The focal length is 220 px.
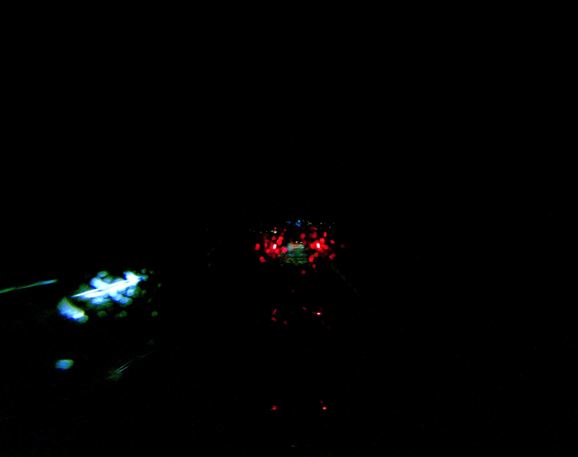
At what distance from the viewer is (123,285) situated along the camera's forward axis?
4.00 meters

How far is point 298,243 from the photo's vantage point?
7401mm

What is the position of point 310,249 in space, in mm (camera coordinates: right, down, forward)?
(608, 755, 7366)

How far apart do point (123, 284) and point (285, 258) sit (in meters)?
4.41

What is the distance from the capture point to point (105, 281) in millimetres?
4045

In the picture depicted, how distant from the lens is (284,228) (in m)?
7.37

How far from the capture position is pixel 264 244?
7.45 m

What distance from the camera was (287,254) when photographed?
7361 mm

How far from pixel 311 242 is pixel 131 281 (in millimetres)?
4977

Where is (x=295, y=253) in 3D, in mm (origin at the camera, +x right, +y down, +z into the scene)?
(71, 881, 7371)

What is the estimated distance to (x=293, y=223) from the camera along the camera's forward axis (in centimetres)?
760

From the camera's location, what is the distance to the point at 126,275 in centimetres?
415

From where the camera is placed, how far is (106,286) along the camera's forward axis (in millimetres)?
4065

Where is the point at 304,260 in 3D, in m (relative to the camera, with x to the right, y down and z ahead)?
(0.38, 1.13, 7.34)
